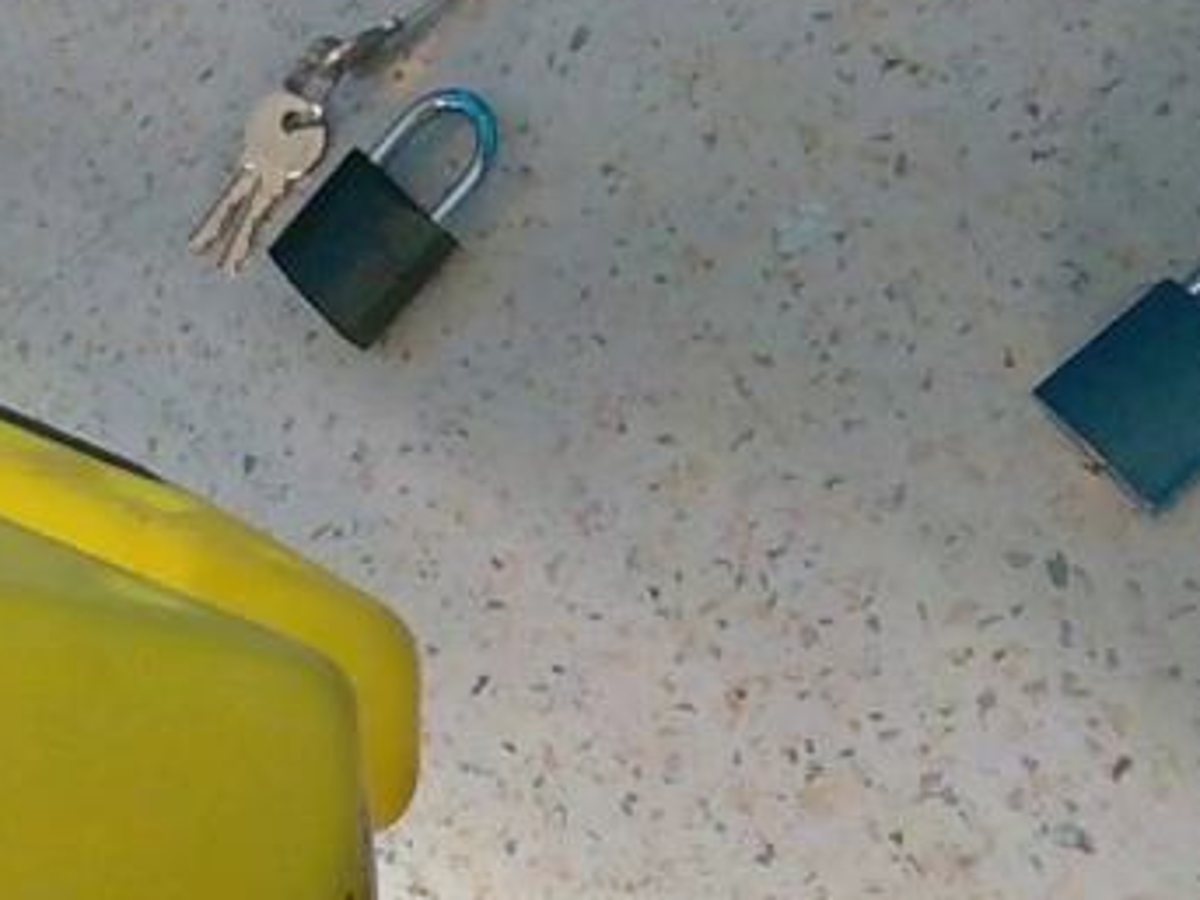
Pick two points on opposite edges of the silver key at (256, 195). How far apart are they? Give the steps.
Physical span ≈ 3.9 cm
Opposite edges: (222, 264), (305, 98)
Apparent span = √((305 − 222)² + (264 − 98)²) = 186 px
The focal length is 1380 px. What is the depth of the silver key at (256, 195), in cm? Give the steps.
Distance from the camera = focal length × physical span / apparent span = 1380 × 3.9 / 186 = 28.9 cm
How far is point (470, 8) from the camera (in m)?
0.277
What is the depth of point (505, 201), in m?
0.263
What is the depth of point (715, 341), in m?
0.235
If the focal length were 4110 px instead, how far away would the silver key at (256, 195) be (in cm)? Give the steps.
Distance from the camera = focal length × physical span / apparent span = 4110 × 3.9 / 186 = 86.2 cm
